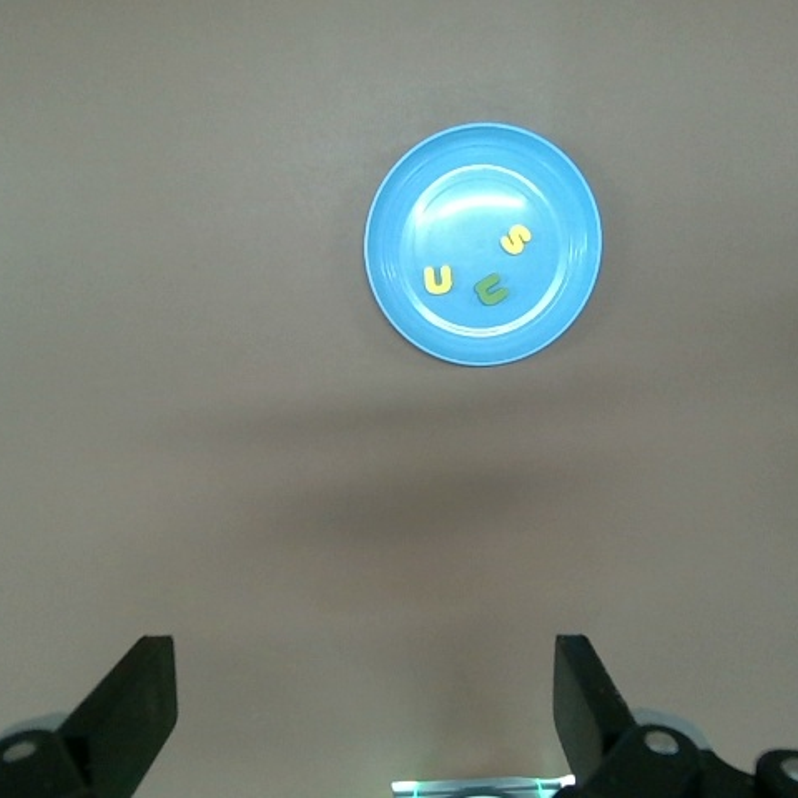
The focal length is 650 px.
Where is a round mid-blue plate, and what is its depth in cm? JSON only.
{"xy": [486, 225], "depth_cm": 55.0}
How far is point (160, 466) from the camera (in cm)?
60.8
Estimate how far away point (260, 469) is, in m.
0.606
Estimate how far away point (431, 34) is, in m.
0.522
